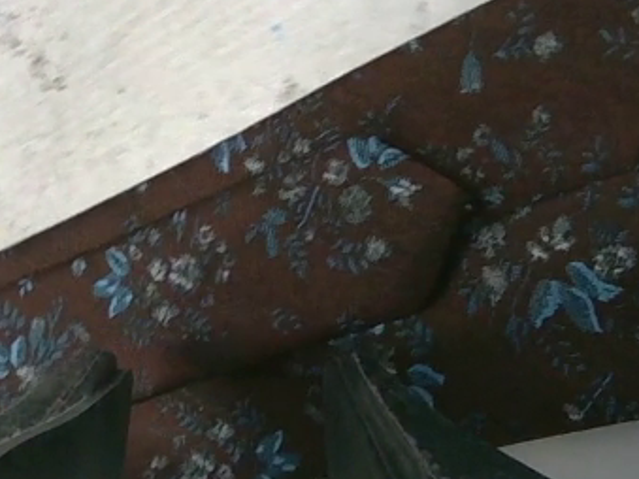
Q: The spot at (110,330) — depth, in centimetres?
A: 17.5
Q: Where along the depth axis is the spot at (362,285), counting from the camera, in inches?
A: 6.1
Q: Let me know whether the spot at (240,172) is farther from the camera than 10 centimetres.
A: Yes
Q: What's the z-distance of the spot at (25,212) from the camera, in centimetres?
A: 18.5
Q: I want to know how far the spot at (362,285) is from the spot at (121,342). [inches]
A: 2.2
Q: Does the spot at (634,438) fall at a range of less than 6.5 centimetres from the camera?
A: No
